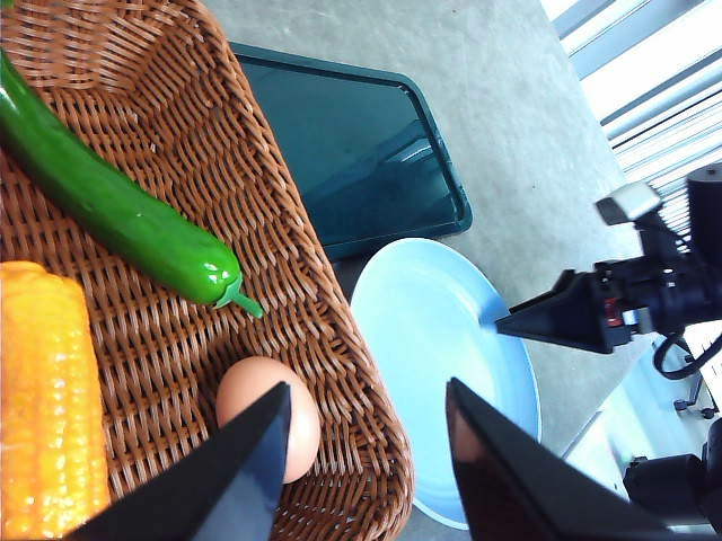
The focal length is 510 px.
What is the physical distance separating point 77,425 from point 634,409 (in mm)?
588

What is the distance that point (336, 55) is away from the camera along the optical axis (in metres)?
0.452

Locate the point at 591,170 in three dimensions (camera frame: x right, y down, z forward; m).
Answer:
(0.339, -0.156, 0.807)

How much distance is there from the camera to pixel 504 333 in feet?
1.433

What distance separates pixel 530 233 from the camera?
0.584 metres

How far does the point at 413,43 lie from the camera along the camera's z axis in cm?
56.2

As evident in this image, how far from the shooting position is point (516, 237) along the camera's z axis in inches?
21.94

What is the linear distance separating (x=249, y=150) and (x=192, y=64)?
2.24 inches

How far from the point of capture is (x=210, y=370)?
0.257 metres

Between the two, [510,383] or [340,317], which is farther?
[510,383]

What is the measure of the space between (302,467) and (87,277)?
0.426 feet

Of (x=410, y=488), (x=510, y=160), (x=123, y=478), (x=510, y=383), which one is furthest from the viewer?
(x=510, y=160)

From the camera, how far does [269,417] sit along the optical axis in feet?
0.341

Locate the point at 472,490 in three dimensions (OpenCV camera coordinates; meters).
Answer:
(0.019, 0.044, 0.103)

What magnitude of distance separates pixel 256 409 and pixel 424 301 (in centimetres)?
30.7

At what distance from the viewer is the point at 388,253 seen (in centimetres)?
36.3

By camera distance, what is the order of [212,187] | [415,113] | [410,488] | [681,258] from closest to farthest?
[410,488] < [212,187] < [681,258] < [415,113]

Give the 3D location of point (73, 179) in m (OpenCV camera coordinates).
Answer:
(-0.131, -0.039, 0.224)

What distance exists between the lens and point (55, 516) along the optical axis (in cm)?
16.2

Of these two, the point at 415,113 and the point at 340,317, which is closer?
the point at 340,317

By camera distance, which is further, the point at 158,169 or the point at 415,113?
the point at 415,113

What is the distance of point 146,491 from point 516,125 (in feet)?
2.191

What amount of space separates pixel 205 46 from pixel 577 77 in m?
0.851
